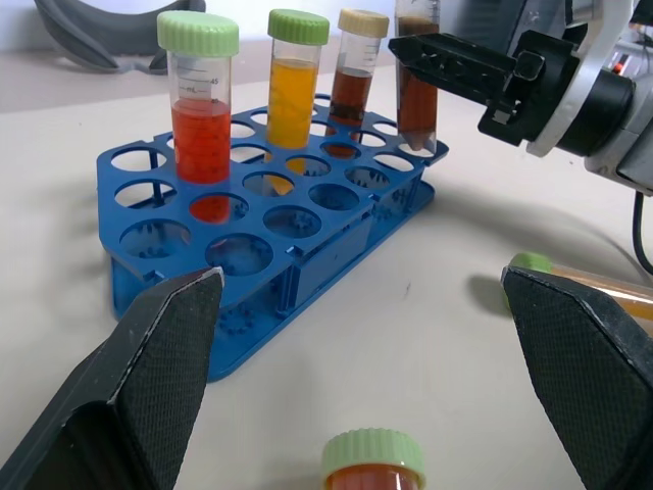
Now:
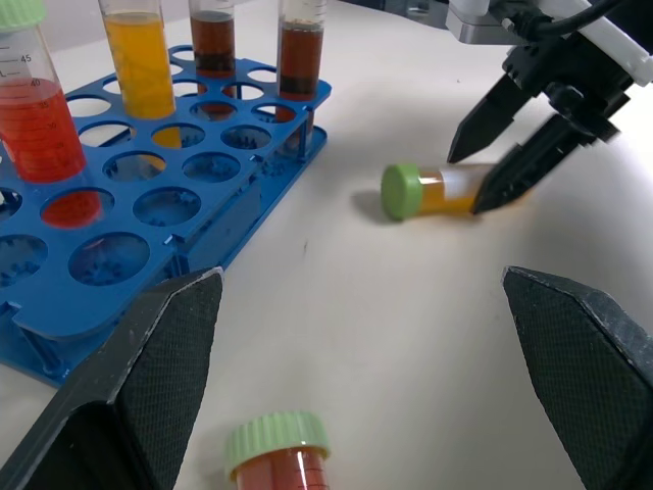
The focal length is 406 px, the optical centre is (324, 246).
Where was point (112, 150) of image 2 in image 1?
[252, 167]
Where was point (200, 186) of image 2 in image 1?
[322, 210]
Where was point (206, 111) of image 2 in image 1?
[334, 150]
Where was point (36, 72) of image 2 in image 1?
[217, 94]
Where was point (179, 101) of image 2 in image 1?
[312, 138]
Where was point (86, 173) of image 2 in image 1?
[228, 181]
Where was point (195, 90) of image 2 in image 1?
[323, 131]
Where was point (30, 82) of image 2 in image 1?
[211, 100]
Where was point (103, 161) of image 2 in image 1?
[243, 175]
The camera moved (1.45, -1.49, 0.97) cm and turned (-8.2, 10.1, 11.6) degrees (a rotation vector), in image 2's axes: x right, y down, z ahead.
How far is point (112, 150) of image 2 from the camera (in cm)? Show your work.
Match in image 1: (252, 167)
Lens distortion: small
Corrected for the turn = (252, 167) rotated by (8.2, -10.1, -11.6) degrees = (149, 124)
Disparity in x = 149 − 112 = 37 px
Pixels from centre = 149 − 324 = -175 px
Depth = (focal length × move right − pixels from centre × move ahead) ÷ disparity = (406 × 1.45 − (-175) × 0.97) ÷ 37 = (588.7 − (-169.75)) ÷ 37 = 758.45 ÷ 37 = 20.5 cm
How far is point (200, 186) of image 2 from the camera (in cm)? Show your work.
Match in image 1: (322, 210)
Lens distortion: small
Corrected for the turn = (322, 210) rotated by (8.2, -10.1, -11.6) degrees = (235, 158)
Disparity in x = 235 − 200 = 35 px
Pixels from centre = 235 − 324 = -89 px
Depth = (focal length × move right − pixels from centre × move ahead) ÷ disparity = (406 × 1.45 − (-89) × 0.97) ÷ 35 = (588.7 − (-86.33)) ÷ 35 = 675.03 ÷ 35 = 19.3 cm
